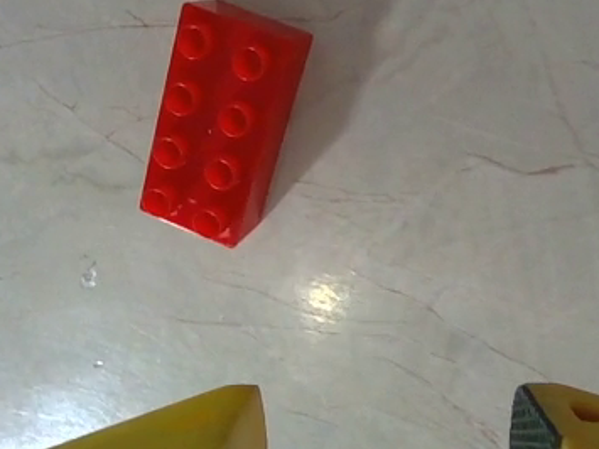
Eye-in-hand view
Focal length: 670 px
Is the separation between the red lego and the tool tip below 8.9 inches?
A: No
B: Yes
B
